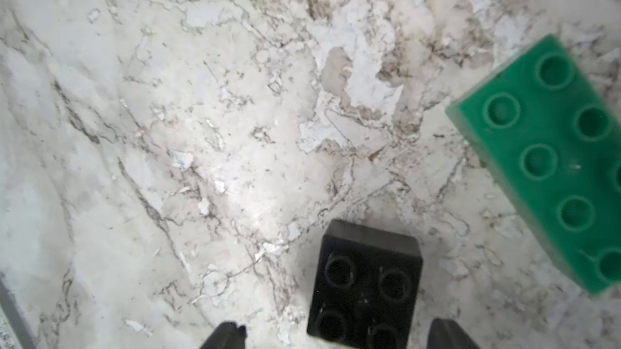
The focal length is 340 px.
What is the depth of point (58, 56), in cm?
13.7
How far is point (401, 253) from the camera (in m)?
0.101
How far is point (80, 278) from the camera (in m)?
0.142
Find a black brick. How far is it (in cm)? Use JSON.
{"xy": [364, 285], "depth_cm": 10.2}
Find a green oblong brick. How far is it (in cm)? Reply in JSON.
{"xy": [573, 166], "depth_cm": 9.4}
